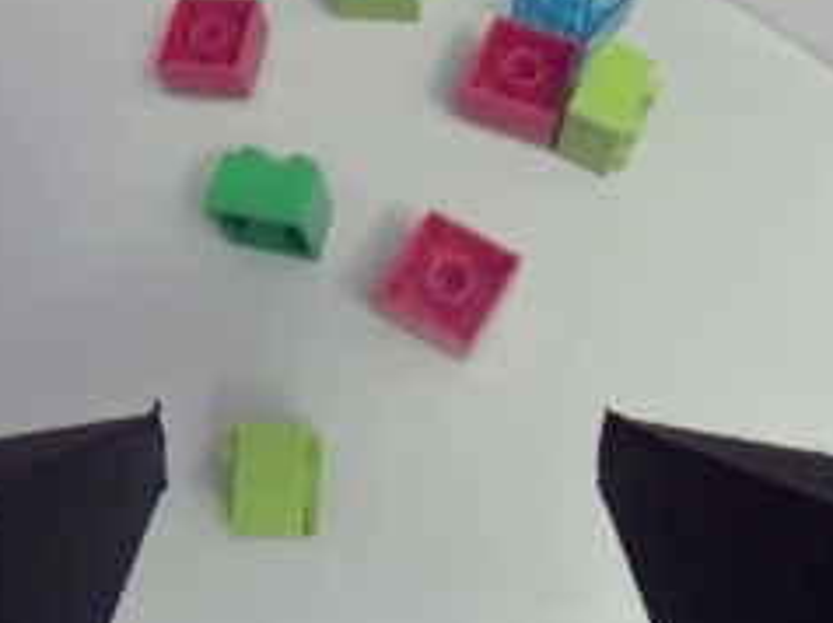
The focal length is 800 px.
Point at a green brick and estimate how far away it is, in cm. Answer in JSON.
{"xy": [267, 194], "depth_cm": 23.4}
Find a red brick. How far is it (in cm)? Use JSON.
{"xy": [453, 278], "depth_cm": 23.7}
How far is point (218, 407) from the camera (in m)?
0.24
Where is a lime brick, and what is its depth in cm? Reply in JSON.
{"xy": [278, 481], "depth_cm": 20.3}
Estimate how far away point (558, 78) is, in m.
0.26
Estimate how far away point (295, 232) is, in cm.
25.4
